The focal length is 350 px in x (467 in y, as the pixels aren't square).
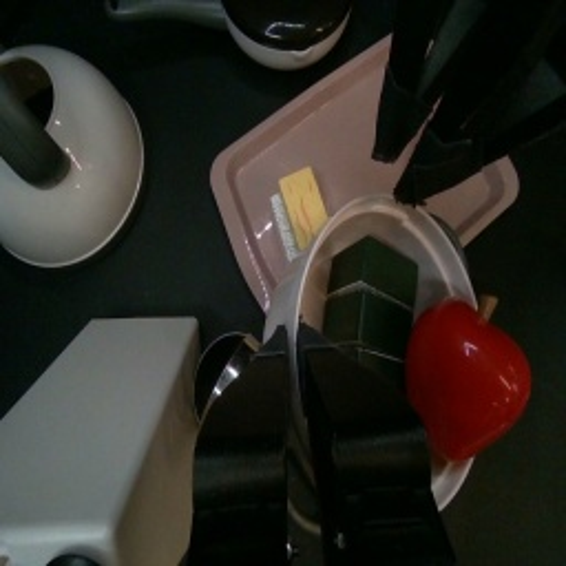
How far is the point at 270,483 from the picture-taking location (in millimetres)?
70

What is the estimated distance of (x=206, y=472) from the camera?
70 millimetres

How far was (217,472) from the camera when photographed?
0.070 metres

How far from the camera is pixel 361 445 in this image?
0.234 feet
